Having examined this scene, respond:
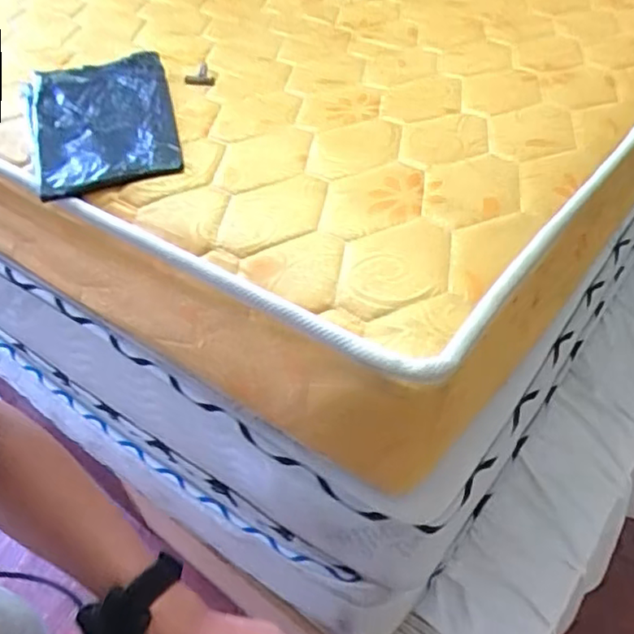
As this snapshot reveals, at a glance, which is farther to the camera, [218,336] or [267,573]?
[267,573]

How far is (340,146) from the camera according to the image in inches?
30.29

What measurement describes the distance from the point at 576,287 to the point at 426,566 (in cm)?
40.0

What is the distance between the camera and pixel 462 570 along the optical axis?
100.7cm

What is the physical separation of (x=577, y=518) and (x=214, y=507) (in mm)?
604

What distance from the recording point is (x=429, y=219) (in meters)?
0.653

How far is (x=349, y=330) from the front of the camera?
568mm

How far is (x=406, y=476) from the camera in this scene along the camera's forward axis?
60.1cm

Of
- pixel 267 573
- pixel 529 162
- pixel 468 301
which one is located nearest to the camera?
pixel 468 301

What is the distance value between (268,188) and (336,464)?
312mm

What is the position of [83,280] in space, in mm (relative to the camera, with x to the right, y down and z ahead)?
(-297, -46, 793)

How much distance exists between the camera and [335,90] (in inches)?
34.11

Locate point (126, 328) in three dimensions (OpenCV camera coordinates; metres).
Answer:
(-0.241, 0.015, 0.789)

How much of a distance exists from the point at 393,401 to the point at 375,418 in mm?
32

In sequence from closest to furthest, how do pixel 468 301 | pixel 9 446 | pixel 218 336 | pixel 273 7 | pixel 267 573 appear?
pixel 9 446 < pixel 468 301 < pixel 218 336 < pixel 267 573 < pixel 273 7

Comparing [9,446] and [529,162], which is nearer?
[9,446]

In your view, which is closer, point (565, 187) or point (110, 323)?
point (565, 187)

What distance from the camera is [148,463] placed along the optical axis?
991 millimetres

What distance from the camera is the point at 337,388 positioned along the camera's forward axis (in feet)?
1.859

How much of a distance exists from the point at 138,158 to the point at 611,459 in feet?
3.204

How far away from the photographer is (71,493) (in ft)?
1.471

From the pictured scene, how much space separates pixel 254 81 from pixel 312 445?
0.536 metres

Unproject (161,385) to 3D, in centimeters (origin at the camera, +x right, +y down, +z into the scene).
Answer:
(-19.8, 8.7, 79.6)
